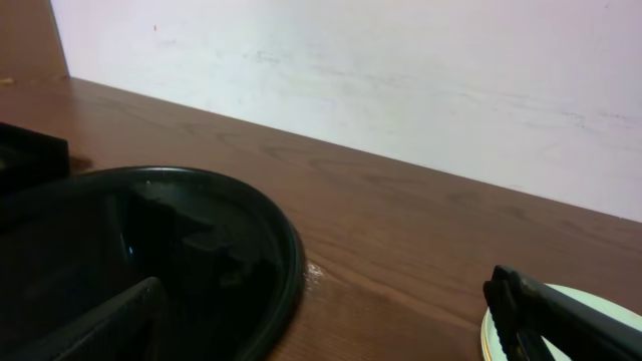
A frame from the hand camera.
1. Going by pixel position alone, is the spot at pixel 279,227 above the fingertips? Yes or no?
Yes.
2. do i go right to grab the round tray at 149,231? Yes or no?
No.
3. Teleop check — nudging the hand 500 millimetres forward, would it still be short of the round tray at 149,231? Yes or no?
No.
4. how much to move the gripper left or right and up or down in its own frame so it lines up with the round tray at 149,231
Left by 195 millimetres, down by 138 millimetres.
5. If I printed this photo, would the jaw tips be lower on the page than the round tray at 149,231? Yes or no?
Yes.
